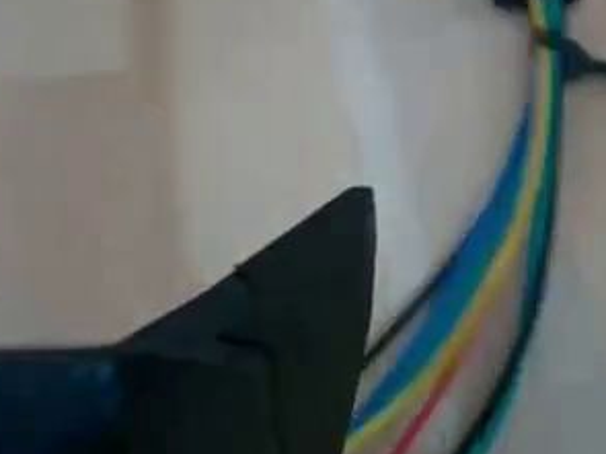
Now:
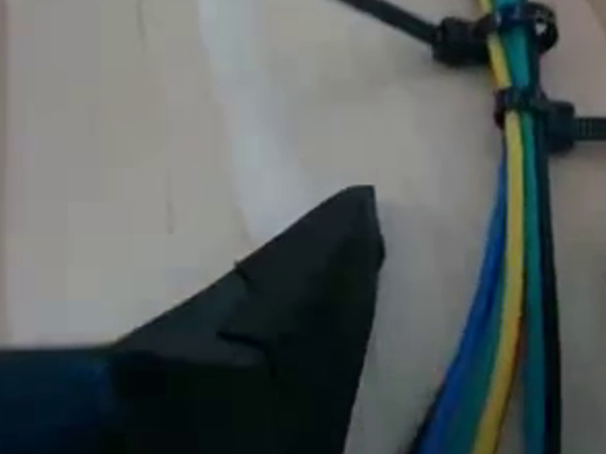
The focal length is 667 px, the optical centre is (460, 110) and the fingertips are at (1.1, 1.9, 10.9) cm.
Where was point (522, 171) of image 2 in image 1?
[546, 109]
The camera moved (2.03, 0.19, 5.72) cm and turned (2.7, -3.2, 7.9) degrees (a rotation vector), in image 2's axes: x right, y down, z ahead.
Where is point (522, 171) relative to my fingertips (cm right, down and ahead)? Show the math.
In image 1: (546, 109)
Lens distortion: small
With the camera's turn undone = (546, 109) rotated by (-2.7, 3.2, -7.9) degrees = (585, 126)
Disparity in x = 585 - 522 = 63 px
Pixels from centre = 585 - 460 = 125 px
Depth = (focal length × move right - pixels from centre × move ahead) / disparity = (667 × 2.03 - 125 × 5.72) / 63 = (1354.01 - 715) / 63 = 639.01 / 63 = 10.1 cm
Right of the camera = (x - centre x) × depth / focal length = (522 - 460) × 10.1 / 667 = 0.9 cm
Down from the camera = (y - centre y) × depth / focal length = (171 - 110) × 10.1 / 667 = 0.9 cm
From the fingertips = (right, down, depth) - fingertips = (0.9, 0.9, 10.1) - (1.1, 1.9, 10.9) = (-0.2, -1.0, -0.8) cm
If I closed now, would that point be between the fingertips? maybe
